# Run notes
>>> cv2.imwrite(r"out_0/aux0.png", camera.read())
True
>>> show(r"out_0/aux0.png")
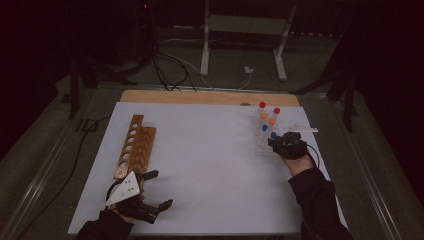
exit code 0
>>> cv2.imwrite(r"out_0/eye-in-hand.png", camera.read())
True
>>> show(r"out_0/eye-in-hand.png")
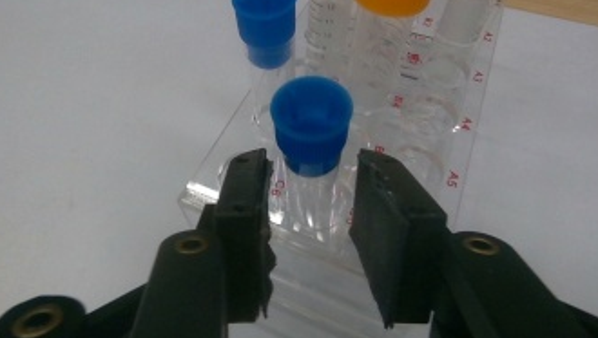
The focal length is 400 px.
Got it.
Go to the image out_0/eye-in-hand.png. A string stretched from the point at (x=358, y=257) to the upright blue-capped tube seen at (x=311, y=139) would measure 4 cm.
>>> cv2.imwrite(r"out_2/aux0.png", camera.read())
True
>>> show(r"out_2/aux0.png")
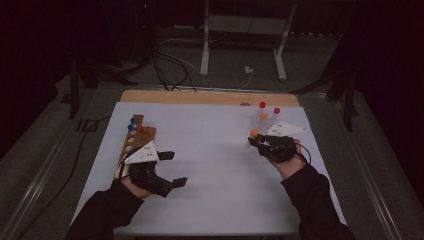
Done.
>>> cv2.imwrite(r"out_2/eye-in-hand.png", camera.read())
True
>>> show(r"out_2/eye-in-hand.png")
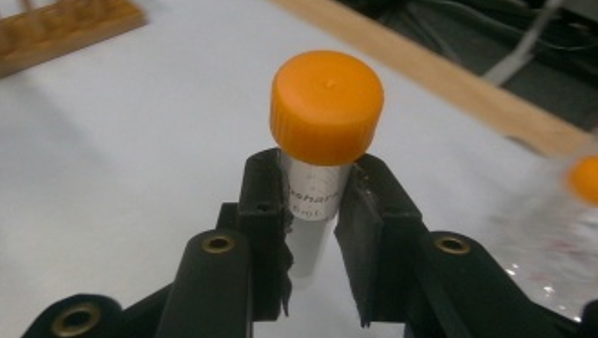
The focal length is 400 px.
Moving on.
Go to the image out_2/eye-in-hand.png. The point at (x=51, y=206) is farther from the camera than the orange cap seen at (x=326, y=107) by 19 cm.
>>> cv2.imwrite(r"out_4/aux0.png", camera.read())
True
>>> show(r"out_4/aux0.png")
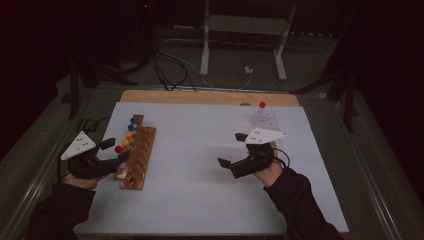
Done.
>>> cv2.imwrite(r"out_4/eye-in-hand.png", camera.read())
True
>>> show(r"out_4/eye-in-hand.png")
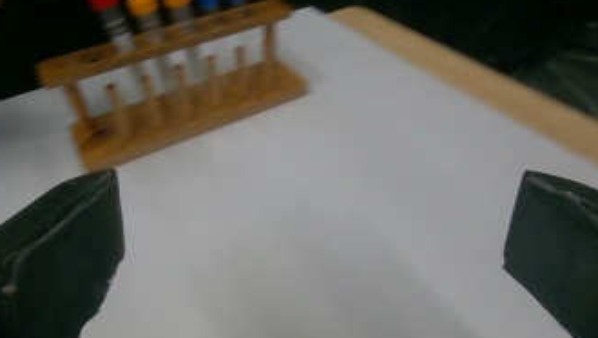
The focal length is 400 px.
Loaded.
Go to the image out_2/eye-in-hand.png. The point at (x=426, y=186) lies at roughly 31 cm from the camera.
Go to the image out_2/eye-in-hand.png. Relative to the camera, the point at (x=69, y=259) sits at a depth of 24 cm.
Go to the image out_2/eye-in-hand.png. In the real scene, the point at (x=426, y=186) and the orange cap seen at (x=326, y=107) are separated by 27 cm, point to point.
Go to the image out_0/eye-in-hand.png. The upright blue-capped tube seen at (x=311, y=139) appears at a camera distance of 7 cm.
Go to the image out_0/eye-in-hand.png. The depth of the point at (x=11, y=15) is 28 cm.
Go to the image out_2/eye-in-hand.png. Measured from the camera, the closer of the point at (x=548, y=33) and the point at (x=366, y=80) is the point at (x=366, y=80).
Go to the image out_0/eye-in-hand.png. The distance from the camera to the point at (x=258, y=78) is 12 cm.
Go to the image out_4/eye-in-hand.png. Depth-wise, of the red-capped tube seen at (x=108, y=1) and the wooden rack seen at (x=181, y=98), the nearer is the red-capped tube.
